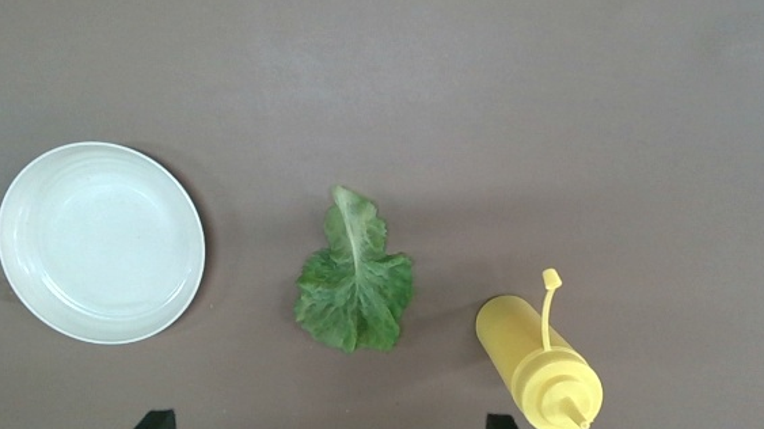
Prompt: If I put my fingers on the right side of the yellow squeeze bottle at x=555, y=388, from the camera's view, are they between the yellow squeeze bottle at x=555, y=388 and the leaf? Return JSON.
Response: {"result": "no"}

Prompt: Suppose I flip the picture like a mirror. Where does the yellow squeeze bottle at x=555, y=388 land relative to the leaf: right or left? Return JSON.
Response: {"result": "left"}

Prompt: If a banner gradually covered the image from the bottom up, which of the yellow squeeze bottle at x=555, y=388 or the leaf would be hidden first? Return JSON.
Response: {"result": "the yellow squeeze bottle"}

